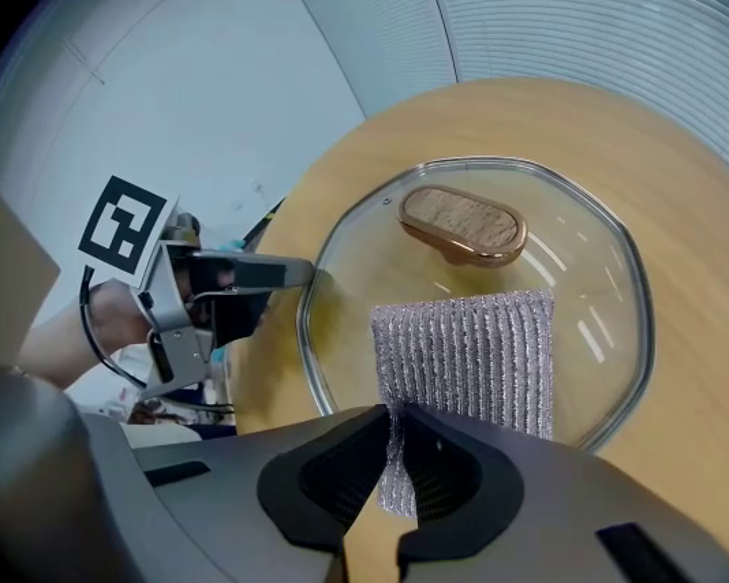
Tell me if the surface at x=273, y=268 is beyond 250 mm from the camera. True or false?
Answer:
False.
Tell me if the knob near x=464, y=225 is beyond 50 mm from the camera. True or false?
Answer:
True.
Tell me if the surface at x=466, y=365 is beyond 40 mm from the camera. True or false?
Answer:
True.
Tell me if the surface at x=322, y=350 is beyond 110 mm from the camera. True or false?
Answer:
True.
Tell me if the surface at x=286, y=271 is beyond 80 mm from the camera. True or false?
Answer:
True.
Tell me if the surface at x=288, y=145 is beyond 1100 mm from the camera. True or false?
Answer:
True.
